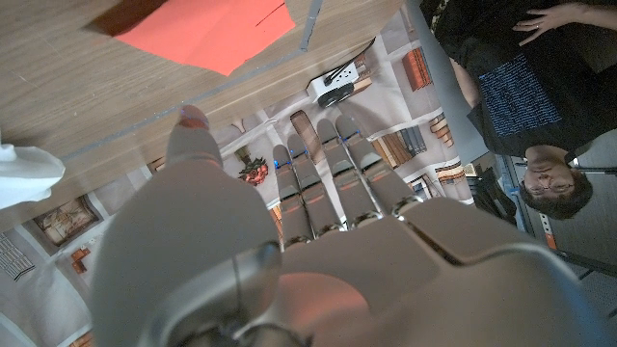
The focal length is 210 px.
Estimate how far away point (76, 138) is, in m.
0.302
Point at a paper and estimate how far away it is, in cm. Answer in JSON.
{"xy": [208, 34], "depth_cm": 22.8}
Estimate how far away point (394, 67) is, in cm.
64.1
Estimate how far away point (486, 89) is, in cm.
108.3
